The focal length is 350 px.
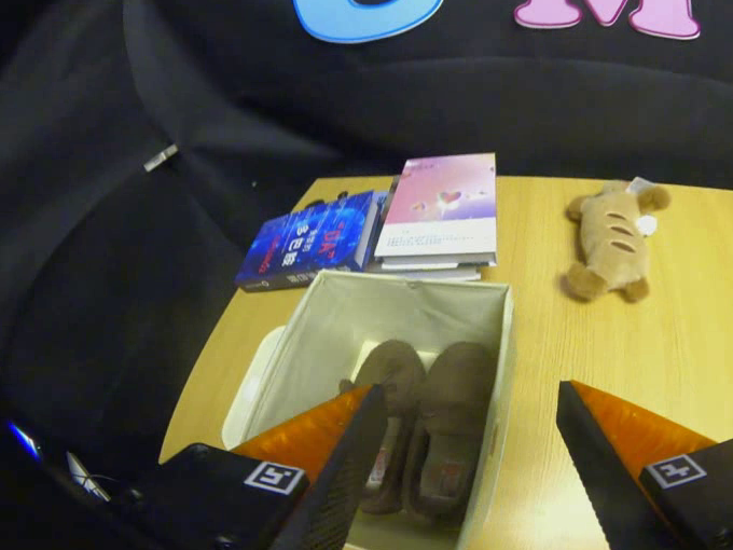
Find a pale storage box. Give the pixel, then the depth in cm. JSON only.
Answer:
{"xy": [481, 356], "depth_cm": 33.9}

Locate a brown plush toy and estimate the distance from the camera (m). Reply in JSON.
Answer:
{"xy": [610, 238], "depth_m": 0.386}

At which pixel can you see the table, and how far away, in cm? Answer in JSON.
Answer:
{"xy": [725, 356], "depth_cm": 26.2}

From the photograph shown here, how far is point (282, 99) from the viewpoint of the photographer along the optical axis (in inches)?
28.43

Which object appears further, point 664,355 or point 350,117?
point 350,117

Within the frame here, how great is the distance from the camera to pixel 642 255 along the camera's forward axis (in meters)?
0.364

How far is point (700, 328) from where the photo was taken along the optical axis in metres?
0.306

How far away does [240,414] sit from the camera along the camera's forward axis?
1.517ft

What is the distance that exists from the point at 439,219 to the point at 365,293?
18.0cm

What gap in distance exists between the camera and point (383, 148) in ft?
2.519

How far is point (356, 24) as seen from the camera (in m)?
0.513

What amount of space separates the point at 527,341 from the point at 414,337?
147mm

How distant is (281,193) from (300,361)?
28.79 inches

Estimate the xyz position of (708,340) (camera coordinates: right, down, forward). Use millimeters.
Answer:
(425, 113, 289)

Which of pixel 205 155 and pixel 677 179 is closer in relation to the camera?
pixel 677 179

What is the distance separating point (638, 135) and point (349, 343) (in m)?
0.695

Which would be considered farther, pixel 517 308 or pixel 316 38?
pixel 316 38

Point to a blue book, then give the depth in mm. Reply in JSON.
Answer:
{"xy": [308, 238], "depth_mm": 629}

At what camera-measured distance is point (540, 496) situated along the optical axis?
27.5cm

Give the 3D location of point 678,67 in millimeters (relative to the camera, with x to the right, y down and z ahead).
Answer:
(530, -445, 341)

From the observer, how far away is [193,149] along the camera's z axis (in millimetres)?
853
